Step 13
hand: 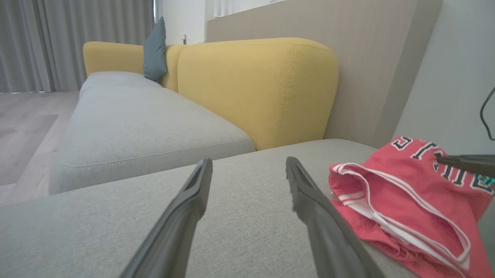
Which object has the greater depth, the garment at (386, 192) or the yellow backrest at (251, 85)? yellow backrest
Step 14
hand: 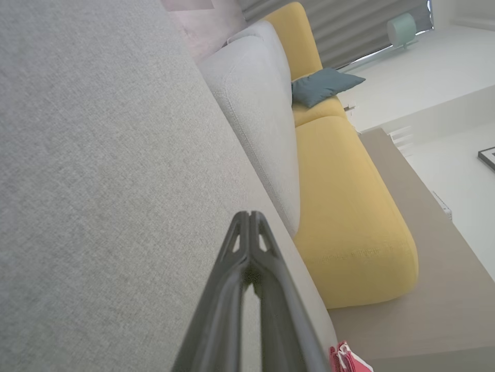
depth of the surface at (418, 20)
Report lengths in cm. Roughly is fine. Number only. 312
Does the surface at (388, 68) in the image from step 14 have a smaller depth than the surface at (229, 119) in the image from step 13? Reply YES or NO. NO
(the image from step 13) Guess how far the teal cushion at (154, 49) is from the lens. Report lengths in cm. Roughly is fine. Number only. 154
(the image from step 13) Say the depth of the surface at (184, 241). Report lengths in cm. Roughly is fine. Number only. 7
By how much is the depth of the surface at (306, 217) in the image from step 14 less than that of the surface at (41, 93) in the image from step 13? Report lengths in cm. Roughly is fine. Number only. 139
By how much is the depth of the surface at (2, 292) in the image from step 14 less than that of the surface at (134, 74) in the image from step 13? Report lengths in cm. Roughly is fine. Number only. 185
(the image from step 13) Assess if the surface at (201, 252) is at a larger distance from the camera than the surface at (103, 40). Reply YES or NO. NO
